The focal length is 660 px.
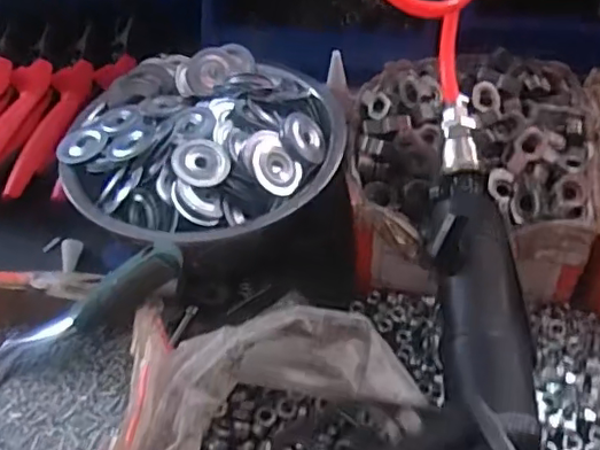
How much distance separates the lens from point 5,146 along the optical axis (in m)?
0.512

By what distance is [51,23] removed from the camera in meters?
0.567

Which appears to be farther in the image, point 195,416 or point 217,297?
point 217,297

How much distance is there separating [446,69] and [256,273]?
0.573 ft

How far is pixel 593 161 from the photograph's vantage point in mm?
407

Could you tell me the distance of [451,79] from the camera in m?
0.407

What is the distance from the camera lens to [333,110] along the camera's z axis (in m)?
0.452

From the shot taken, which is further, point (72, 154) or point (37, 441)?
point (72, 154)

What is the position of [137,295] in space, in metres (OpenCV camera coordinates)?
(-0.086, 0.037, 0.342)

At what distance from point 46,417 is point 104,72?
11.67 inches

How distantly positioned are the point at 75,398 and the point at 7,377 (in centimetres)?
4.2

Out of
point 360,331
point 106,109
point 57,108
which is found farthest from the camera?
point 57,108

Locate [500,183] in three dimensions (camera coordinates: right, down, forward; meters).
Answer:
(0.117, -0.024, 0.403)

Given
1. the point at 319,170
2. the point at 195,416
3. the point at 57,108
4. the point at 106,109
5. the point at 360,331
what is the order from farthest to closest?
the point at 57,108
the point at 106,109
the point at 319,170
the point at 360,331
the point at 195,416

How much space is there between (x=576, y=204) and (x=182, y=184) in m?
0.224

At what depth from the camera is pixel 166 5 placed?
1.877 ft

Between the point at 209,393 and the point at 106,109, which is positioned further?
the point at 106,109

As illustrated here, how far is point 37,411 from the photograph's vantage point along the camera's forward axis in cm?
35.4

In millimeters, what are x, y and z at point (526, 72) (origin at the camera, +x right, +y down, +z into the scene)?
(148, -101, 456)

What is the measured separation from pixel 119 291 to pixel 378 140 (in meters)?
0.180

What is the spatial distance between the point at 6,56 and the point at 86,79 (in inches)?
3.30

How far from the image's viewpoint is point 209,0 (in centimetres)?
56.7

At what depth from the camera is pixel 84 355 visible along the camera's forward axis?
1.217 feet
